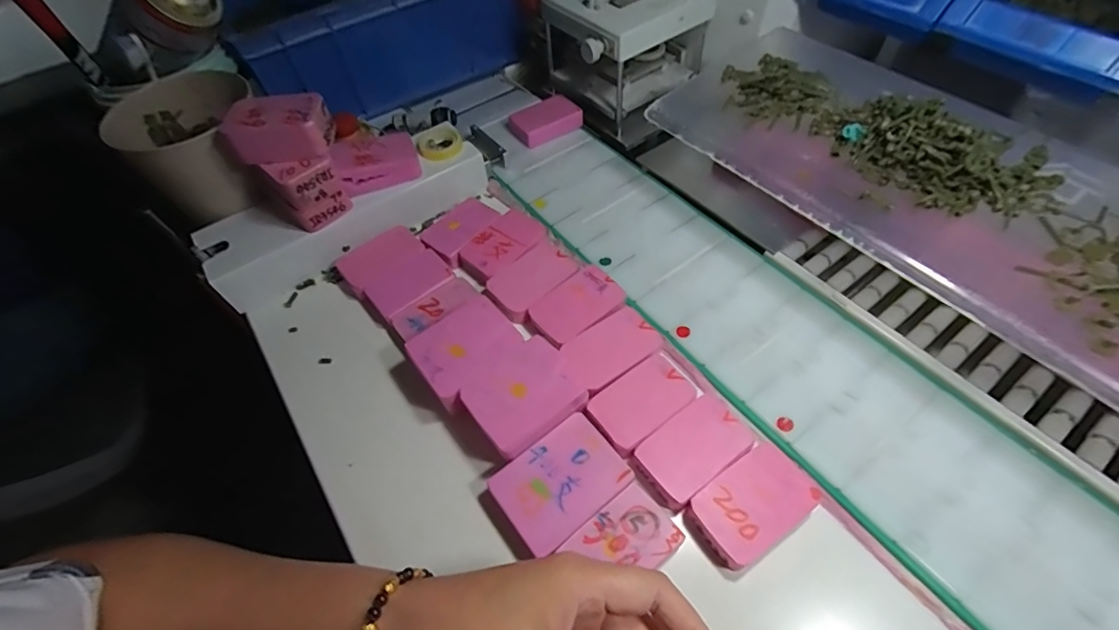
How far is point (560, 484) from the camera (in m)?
0.301
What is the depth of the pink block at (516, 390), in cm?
32.9
